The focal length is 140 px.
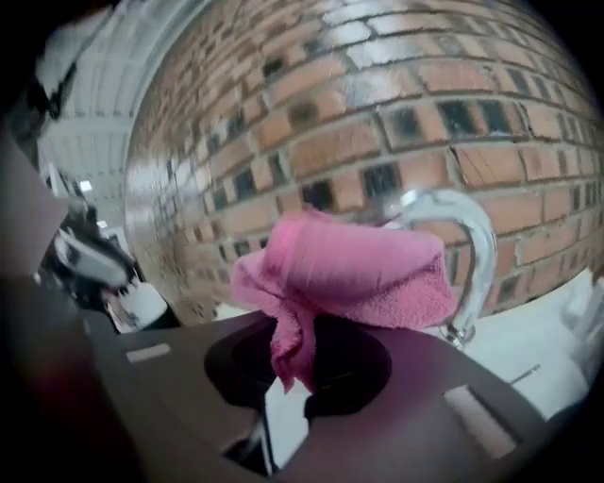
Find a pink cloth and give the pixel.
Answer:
[350, 269]

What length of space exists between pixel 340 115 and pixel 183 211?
0.437 meters

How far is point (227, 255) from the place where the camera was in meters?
0.286

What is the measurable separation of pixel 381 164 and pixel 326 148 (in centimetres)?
6.8

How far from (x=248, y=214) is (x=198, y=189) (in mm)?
170

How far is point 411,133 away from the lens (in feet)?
0.367

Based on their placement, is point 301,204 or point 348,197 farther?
point 301,204

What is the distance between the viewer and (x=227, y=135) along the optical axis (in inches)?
8.14

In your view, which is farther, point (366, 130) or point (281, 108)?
point (281, 108)

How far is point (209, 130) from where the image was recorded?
8.70 inches

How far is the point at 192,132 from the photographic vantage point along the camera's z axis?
0.804 feet

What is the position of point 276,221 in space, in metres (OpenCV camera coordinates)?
(-0.040, -0.025, 0.211)

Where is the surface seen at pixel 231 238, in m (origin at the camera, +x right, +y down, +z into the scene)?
(-0.141, 0.001, 0.265)

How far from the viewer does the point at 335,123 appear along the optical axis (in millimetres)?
141

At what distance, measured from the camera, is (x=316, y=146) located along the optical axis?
159 mm

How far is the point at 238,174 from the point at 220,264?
0.214 m

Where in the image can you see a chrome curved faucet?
[478, 247]

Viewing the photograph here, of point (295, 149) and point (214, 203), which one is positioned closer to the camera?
point (295, 149)

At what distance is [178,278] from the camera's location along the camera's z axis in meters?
0.520
